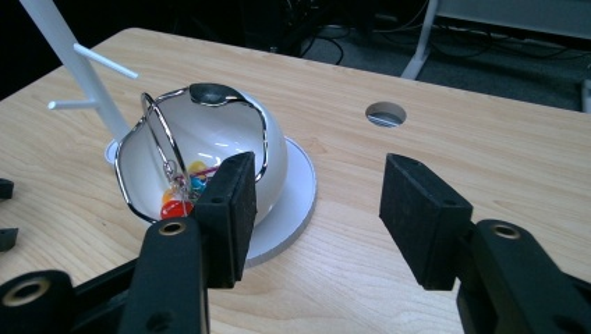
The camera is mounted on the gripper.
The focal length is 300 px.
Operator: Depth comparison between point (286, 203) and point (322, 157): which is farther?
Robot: point (322, 157)
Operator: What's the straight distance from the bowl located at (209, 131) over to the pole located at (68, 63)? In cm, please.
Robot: approximately 13.4 centimeters
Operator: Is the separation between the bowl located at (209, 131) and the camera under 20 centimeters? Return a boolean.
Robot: false
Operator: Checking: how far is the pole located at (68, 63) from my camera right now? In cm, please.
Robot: approximately 26.4 centimeters
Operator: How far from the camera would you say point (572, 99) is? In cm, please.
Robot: approximately 134.6 centimeters
